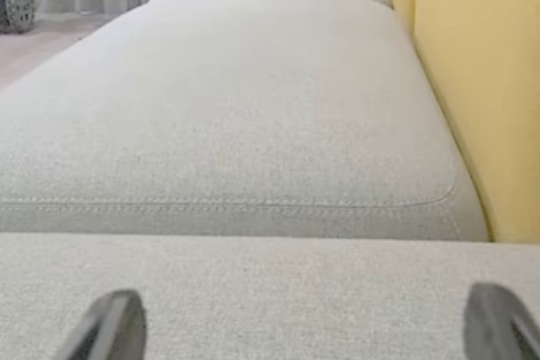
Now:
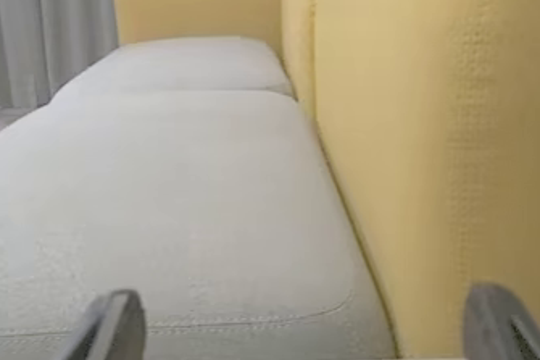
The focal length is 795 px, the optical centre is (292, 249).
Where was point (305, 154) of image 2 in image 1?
[406, 59]
